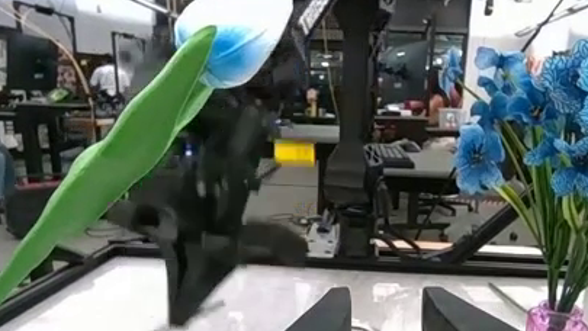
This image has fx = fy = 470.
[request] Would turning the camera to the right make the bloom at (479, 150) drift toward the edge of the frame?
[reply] no
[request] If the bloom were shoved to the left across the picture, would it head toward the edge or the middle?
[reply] the middle
